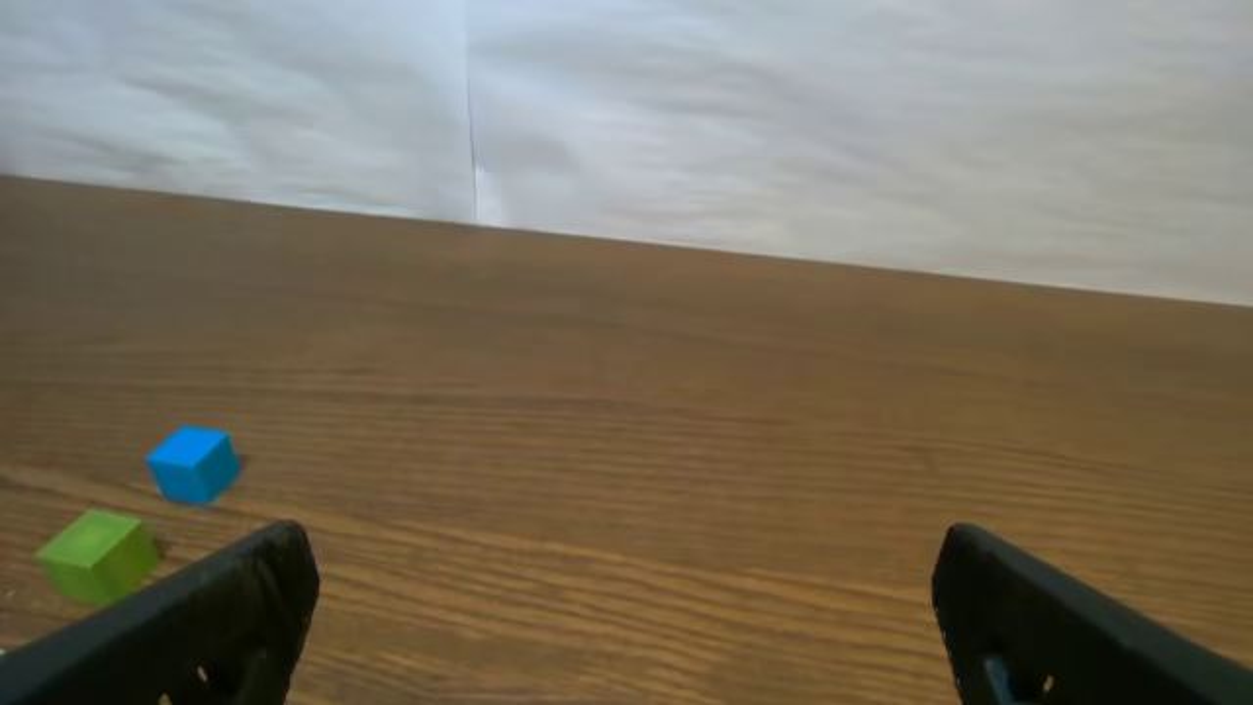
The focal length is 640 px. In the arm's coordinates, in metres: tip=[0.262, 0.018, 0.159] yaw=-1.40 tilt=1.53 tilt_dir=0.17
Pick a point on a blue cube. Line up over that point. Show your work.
Blue cube: at (192, 465)
Spot straight below the gripper: below the image
Offset right in the image ≈ -0.207 m
Offset up in the image ≈ 0.170 m
Image right, in the arm's axes = (cos(yaw), sin(yaw)) = (cos(-1.40), sin(-1.40)) = (0.170, -0.985)
Image up, in the arm's axes = (-sin(yaw), cos(yaw)) = (0.985, 0.170)
Move = offset right · image right + offset up · image up = -0.207 · (0.170, -0.985) + 0.170 · (0.985, 0.170) = (0.132, 0.233) m
Goal = tip + move = (0.262, 0.018) + (0.132, 0.233) = (0.394, 0.251) m
Distance to move = √(0.132² + 0.233²) = 0.268 m
Lined up already (within 0.02 m)? 0.268 ≥ 0.02, so no
